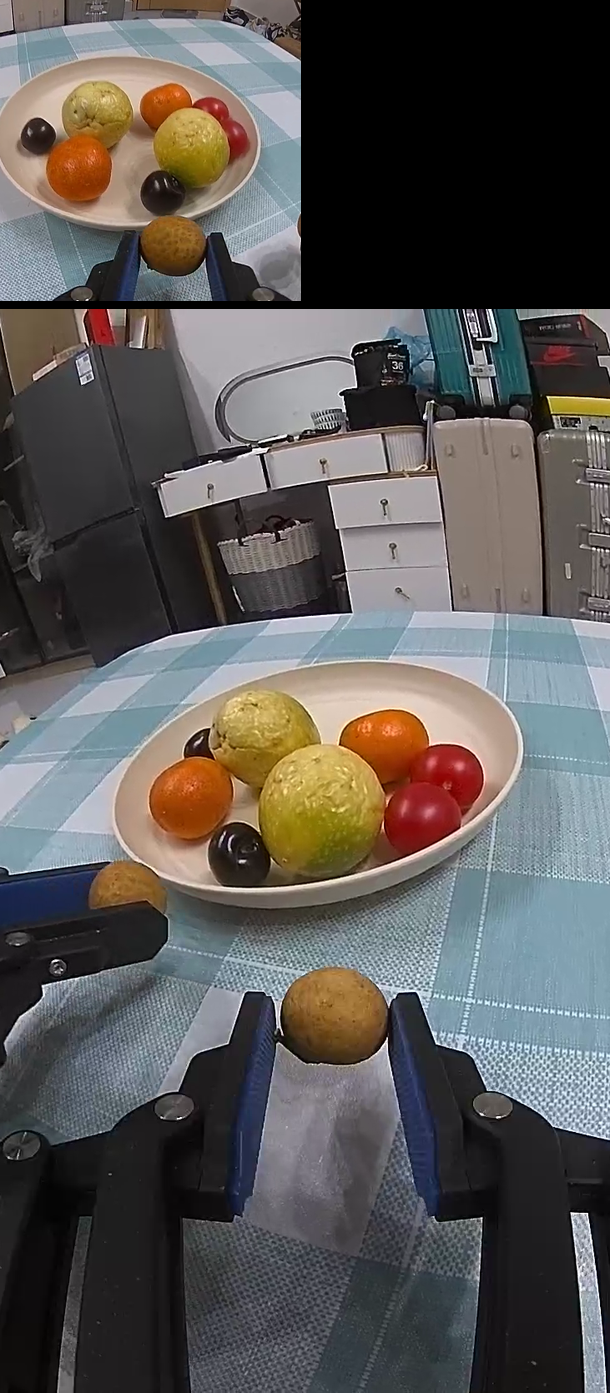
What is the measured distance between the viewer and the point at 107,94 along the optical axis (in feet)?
0.597

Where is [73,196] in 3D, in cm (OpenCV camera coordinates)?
(-4.4, 2.6, 16.1)

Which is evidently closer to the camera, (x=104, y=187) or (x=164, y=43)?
(x=104, y=187)

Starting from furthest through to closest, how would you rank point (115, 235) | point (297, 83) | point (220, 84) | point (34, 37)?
point (34, 37) > point (297, 83) > point (220, 84) > point (115, 235)

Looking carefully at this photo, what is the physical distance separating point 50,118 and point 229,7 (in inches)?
104.10

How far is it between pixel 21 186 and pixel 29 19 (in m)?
1.571

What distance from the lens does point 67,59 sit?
0.332 meters

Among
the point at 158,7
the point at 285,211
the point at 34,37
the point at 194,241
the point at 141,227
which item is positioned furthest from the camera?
the point at 158,7

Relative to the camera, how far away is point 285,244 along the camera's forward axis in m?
0.167

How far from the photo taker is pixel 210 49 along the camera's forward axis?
1.304ft

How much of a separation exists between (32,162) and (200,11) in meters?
2.506

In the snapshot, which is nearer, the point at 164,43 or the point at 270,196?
the point at 270,196

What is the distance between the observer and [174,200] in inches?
6.31

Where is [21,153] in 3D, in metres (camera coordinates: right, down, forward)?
(-0.094, 0.001, 0.197)

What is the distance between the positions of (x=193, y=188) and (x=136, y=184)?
0.125 feet

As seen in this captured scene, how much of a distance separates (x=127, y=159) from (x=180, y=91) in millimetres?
68

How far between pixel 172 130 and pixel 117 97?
44 millimetres

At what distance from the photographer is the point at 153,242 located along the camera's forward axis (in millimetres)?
114

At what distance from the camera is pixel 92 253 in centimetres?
15.5

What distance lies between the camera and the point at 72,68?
0.266 meters

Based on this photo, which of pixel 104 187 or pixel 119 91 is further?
pixel 119 91

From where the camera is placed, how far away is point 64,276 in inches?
5.59

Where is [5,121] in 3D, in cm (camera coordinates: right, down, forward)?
(-11.0, -2.3, 19.8)
